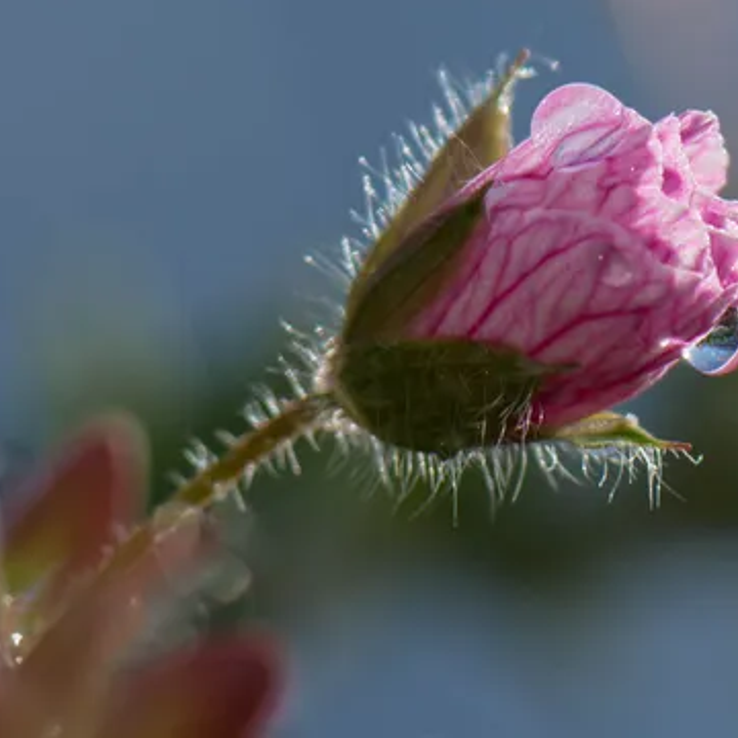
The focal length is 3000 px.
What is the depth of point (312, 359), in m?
0.084
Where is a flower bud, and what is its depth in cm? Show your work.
Position in the image: (544, 277)
Edges: (347, 413), (724, 154)
Size in pixels = sqrt((724 - 347)**2 + (413 - 154)**2) = 457 px
Real size ~ 1.2 cm
Distance from the camera = focal length * real size / size in pixels = 3000 * 1.2 / 457 = 7.9 cm
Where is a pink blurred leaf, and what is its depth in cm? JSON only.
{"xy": [107, 620], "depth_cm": 7.3}
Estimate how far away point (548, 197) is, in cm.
7.8
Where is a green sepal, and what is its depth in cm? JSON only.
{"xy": [443, 179], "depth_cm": 8.2}
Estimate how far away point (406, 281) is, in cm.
8.0
